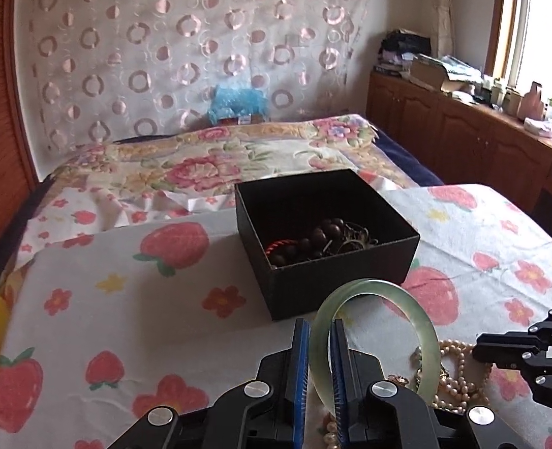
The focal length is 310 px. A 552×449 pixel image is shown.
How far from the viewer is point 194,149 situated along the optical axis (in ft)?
4.09

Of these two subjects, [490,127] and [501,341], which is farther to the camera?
[490,127]

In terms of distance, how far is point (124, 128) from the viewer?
184.7 cm

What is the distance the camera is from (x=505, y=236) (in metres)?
0.33

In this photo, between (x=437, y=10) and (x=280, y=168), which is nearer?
(x=280, y=168)

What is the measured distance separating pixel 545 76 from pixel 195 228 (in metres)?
2.10

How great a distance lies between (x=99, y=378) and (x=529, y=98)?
1.86 m

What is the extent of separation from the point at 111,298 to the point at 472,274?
1.174 feet

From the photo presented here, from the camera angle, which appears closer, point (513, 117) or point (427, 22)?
point (513, 117)

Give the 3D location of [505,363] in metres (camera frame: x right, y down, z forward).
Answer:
(0.164, 0.099, 0.164)

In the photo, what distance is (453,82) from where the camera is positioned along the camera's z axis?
1.43m

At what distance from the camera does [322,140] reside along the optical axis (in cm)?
133.5

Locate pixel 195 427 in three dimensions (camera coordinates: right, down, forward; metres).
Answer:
(-0.023, 0.051, 0.067)

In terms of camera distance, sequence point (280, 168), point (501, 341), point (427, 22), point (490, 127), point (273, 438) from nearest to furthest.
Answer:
point (273, 438)
point (501, 341)
point (280, 168)
point (490, 127)
point (427, 22)

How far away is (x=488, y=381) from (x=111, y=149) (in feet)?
4.76

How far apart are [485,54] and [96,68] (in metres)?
2.44

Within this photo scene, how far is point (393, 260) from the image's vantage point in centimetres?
23.9

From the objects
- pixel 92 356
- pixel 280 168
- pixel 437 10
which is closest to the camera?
pixel 92 356

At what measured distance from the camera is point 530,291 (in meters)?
0.25

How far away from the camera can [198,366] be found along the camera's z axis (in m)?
0.20

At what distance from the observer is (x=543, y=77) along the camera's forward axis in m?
1.22

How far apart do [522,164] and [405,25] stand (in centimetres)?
150.7

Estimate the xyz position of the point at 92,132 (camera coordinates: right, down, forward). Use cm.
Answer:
(-124.4, -63.1, 177.9)
